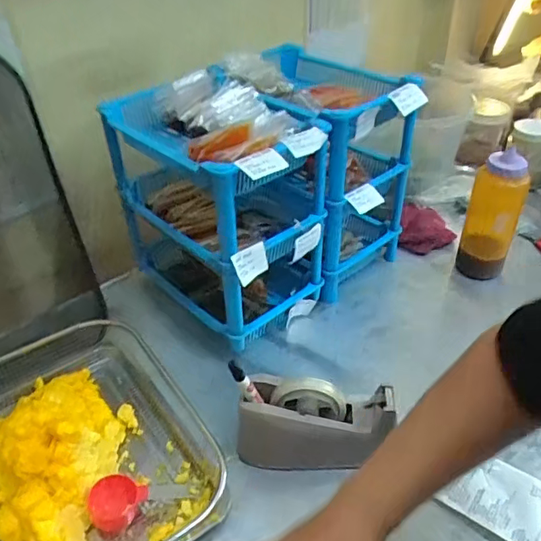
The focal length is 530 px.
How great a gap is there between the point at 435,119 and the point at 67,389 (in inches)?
30.22

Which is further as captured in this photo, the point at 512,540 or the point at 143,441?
the point at 143,441

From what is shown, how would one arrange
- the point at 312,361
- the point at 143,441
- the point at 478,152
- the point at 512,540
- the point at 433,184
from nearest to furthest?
the point at 512,540
the point at 143,441
the point at 312,361
the point at 433,184
the point at 478,152

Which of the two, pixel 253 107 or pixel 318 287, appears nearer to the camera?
pixel 253 107

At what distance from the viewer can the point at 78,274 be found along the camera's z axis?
1003mm

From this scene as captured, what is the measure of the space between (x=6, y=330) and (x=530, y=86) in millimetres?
1426

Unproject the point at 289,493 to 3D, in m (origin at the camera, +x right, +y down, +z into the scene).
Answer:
(0.025, 0.284, 0.670)

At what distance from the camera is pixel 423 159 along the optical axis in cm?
109.4

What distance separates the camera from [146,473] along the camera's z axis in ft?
2.19

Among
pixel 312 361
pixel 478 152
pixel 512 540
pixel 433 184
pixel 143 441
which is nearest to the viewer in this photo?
pixel 512 540

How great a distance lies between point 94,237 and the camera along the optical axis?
93.9 cm

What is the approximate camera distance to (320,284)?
860 millimetres

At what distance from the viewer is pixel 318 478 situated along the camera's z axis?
676 mm

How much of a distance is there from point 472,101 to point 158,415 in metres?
0.98

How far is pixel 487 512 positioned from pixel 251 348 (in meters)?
0.38

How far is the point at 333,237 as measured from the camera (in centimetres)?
86.0

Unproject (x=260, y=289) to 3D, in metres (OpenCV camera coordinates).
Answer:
(-0.017, 0.033, 0.923)

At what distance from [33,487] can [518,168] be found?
0.84 meters

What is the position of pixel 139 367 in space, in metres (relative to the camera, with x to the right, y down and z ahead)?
(-0.193, 0.143, 0.776)

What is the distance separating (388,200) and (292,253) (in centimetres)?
24.7

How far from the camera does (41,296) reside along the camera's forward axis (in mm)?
1050

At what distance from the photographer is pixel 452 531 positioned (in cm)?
60.3

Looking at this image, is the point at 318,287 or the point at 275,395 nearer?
the point at 275,395
